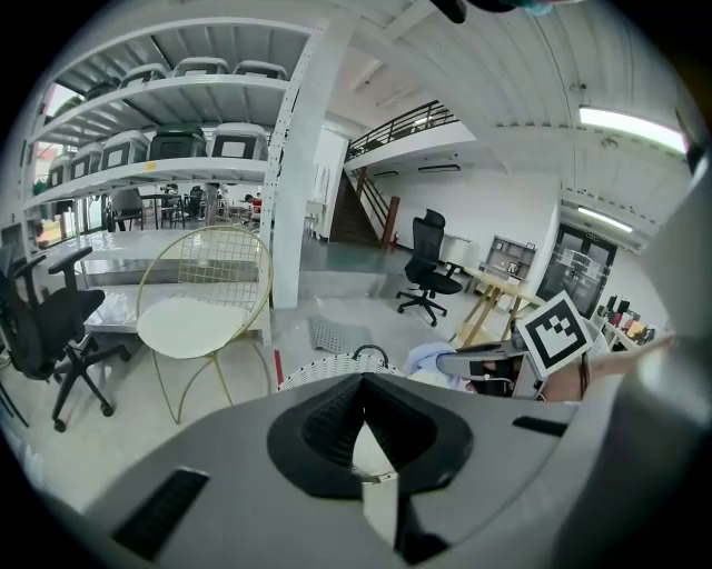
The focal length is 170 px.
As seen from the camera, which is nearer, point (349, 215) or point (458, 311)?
point (458, 311)

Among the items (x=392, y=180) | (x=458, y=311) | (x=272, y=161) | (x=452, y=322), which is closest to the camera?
(x=272, y=161)

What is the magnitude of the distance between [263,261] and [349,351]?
0.777 m

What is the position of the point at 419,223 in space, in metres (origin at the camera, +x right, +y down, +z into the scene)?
(0.661, -0.710, 1.688)

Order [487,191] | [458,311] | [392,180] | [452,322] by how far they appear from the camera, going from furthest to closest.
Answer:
1. [392,180]
2. [487,191]
3. [458,311]
4. [452,322]

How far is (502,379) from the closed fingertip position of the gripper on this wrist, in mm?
188

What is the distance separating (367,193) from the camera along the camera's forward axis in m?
4.768

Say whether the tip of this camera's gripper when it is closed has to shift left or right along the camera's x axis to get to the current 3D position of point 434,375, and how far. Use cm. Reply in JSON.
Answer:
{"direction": "right", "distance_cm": 10.6}

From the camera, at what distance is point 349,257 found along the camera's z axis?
240.6 centimetres

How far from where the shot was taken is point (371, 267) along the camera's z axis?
215.8 cm

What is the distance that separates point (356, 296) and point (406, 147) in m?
3.652

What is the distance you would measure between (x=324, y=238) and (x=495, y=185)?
378.8cm

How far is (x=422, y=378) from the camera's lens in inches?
8.97

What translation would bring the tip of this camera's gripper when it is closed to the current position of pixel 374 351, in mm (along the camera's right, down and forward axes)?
(104, 394, 1051)

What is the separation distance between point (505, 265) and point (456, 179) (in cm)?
235.5

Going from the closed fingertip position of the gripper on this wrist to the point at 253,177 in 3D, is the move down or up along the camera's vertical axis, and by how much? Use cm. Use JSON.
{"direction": "up", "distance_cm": 75.2}

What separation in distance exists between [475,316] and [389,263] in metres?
1.501

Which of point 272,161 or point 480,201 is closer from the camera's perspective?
point 272,161

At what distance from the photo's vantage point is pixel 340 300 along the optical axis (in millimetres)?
1772

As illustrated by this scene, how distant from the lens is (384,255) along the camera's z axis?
322.8 centimetres

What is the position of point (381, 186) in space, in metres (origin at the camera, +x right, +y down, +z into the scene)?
(0.842, -3.906, 5.720)

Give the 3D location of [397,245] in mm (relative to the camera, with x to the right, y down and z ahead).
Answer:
(1268, -1447, 5281)

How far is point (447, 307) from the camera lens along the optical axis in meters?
2.205

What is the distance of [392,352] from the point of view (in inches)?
46.48

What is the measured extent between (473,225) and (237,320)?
4216mm

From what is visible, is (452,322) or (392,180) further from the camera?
(392,180)

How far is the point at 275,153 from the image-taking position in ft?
1.890
